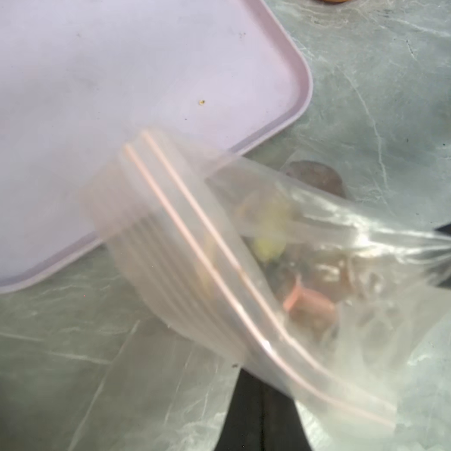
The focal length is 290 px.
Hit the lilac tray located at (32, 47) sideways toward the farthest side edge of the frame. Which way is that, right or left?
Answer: right
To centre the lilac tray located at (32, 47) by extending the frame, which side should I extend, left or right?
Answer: left
